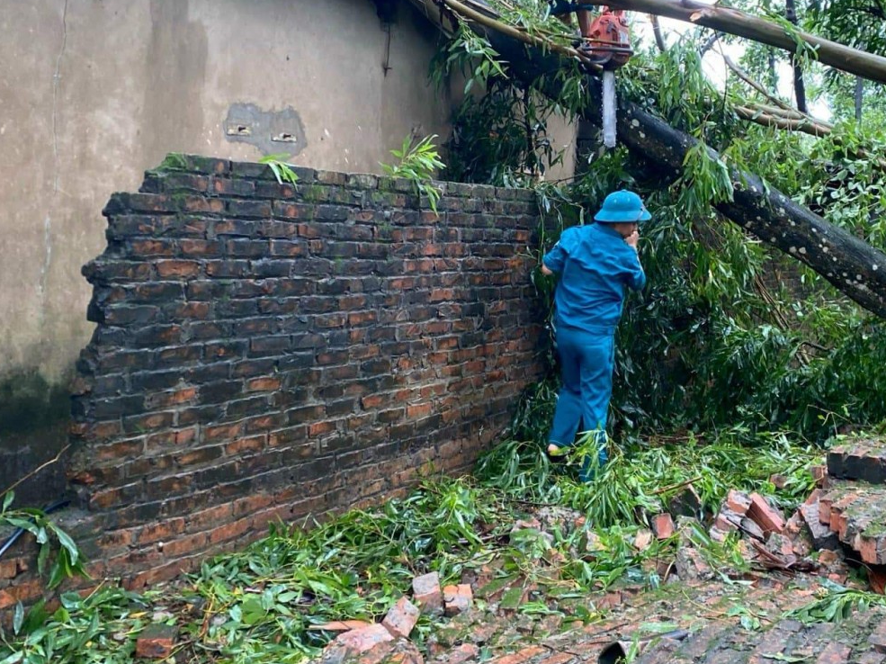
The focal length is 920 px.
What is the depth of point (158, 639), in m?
3.297
